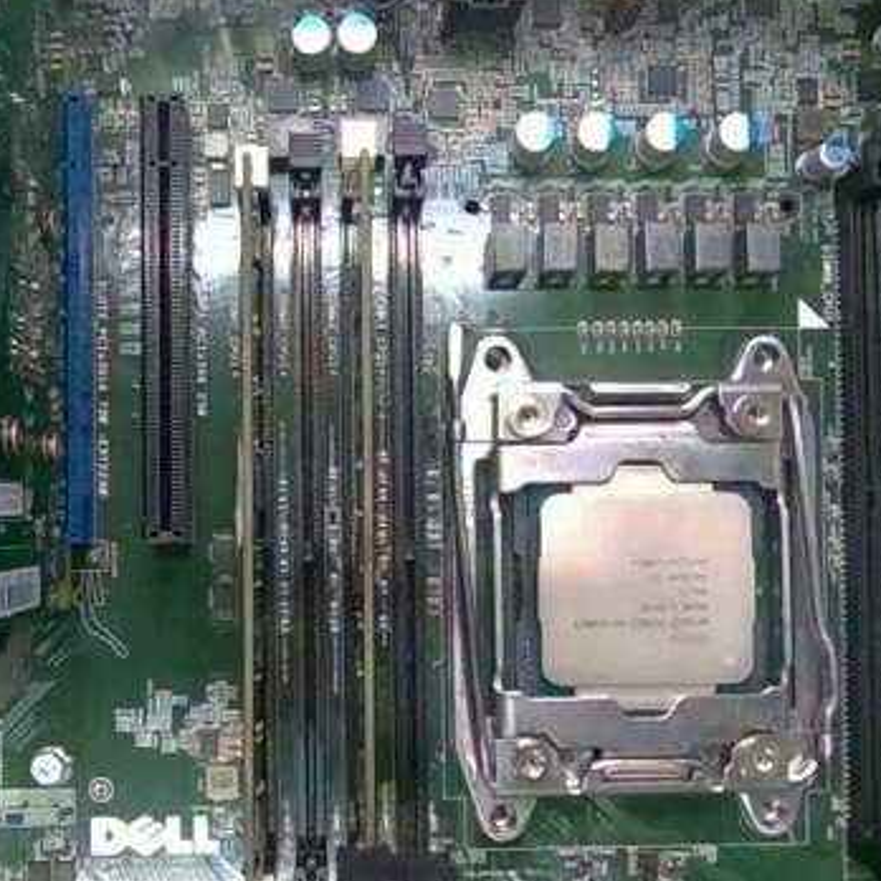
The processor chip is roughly 0.043 m across.
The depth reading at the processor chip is 0.200 m.
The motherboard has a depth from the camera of 0.207 m.
